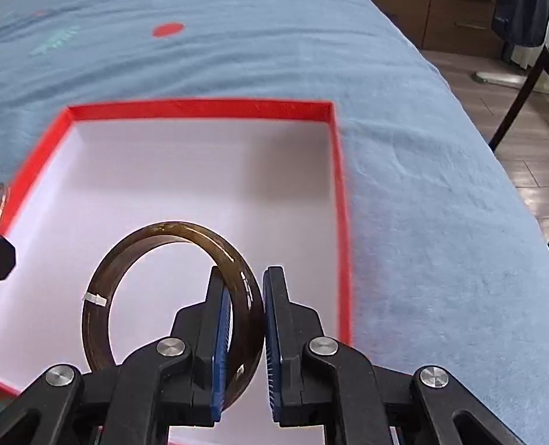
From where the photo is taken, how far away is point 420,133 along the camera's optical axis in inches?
10.56

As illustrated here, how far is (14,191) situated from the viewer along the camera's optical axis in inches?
7.45

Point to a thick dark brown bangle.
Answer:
(174,228)

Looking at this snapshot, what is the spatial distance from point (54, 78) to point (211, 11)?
0.817 feet

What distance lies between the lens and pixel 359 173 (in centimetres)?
23.7

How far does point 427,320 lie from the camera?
172mm

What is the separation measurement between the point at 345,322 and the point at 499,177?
20.4cm

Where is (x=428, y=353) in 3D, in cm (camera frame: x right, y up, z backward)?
(7.7, -6.7, -16.1)

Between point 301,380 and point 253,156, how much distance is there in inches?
7.37

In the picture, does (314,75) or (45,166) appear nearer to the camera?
(45,166)

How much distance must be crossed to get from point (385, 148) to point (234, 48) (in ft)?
0.694

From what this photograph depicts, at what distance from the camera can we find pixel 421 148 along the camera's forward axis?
256 mm

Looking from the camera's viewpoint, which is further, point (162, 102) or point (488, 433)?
point (162, 102)

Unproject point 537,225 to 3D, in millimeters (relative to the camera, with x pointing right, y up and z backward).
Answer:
(206, -8, -228)

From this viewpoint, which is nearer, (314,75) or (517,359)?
(517,359)

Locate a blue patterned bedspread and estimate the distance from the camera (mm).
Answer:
[238, 20], 427 mm

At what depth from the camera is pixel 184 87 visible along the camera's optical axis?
12.28 inches

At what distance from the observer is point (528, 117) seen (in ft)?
3.736

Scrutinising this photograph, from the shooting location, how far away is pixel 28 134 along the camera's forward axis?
27.8cm
